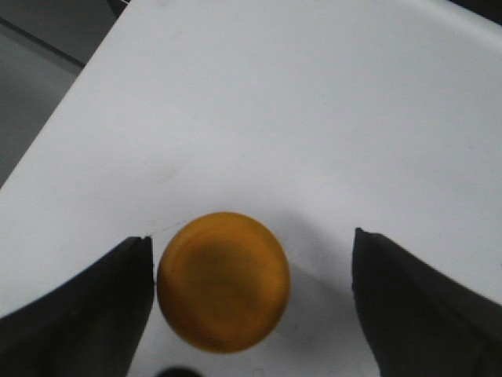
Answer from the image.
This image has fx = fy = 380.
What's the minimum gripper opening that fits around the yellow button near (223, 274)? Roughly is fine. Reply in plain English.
4 centimeters wide.
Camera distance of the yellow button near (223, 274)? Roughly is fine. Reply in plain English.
I'd say 11 centimeters.
